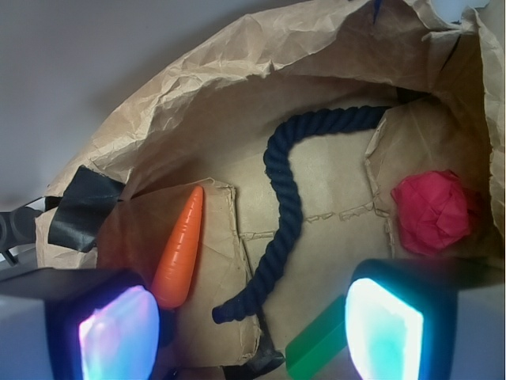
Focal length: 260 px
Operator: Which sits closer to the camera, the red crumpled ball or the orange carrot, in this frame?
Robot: the red crumpled ball
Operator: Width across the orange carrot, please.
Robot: 2.6cm
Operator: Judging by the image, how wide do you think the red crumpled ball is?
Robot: 5.0cm
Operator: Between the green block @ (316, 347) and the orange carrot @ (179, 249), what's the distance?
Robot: 11.8cm
